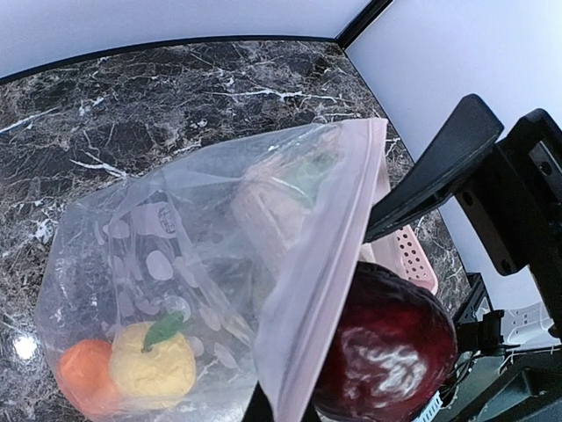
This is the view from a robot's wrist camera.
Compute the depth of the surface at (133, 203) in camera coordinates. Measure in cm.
31.7 cm

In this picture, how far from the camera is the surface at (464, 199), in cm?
13.4 cm

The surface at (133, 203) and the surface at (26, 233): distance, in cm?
14.0 cm

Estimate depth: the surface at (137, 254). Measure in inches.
11.7 in

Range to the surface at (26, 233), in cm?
26.6 cm

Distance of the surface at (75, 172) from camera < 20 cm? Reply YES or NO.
NO

